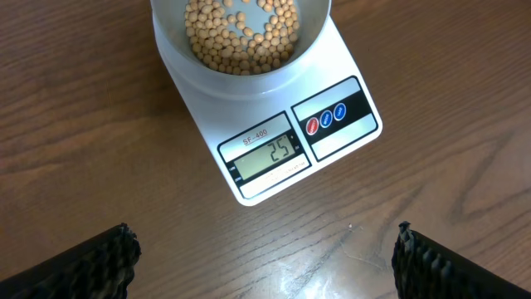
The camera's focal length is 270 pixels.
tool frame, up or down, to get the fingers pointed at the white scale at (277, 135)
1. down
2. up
1

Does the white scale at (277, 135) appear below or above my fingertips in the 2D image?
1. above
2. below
1

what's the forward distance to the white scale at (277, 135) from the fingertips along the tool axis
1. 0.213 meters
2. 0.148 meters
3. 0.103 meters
2

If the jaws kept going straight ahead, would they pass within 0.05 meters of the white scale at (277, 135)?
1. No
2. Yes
2

